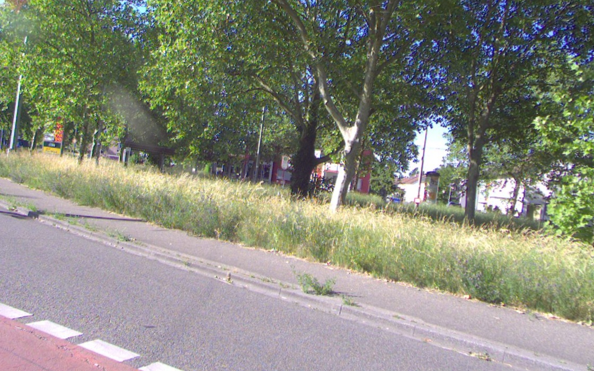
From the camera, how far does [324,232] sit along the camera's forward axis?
11.0 metres

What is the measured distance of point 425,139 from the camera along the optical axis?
1817 inches

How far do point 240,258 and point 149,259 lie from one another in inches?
65.4

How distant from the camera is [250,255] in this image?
10.0 metres

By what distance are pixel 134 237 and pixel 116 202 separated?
12.9ft

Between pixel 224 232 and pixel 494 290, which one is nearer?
pixel 494 290

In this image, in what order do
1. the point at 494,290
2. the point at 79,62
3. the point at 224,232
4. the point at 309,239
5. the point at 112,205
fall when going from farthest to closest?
the point at 79,62 > the point at 112,205 > the point at 224,232 > the point at 309,239 > the point at 494,290

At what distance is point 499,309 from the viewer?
799cm

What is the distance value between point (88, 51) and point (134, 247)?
17.3m

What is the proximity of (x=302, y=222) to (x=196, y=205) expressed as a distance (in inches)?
111

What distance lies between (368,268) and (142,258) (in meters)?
4.02

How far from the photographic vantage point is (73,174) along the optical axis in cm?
1783

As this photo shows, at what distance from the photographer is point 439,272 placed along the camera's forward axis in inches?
350

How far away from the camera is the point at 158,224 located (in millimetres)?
12362

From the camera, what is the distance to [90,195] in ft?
49.0

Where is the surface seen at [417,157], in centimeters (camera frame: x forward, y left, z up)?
(5732, -1270, 291)

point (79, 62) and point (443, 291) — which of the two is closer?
point (443, 291)

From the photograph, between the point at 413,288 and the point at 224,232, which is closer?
the point at 413,288

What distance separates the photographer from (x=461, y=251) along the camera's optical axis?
932cm

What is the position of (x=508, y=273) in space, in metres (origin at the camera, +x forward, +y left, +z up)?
(8.00, -3.07, -1.23)

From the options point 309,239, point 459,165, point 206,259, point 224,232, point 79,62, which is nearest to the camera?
point 206,259

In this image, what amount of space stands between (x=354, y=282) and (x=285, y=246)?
2278 mm

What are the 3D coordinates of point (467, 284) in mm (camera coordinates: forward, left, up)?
(8587, -2675, -1511)
